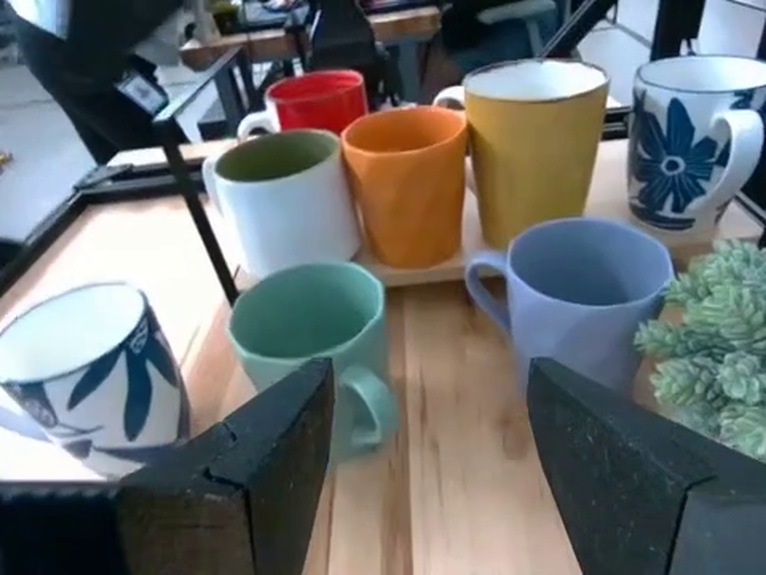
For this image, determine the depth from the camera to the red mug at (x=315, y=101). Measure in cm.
44.3 cm

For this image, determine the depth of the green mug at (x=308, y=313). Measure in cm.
33.1 cm

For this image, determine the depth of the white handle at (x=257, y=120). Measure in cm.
44.5 cm

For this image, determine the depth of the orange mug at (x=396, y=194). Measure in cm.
34.9 cm

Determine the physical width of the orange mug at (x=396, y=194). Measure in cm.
7.8 cm

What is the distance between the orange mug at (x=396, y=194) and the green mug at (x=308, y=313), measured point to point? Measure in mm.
99 mm

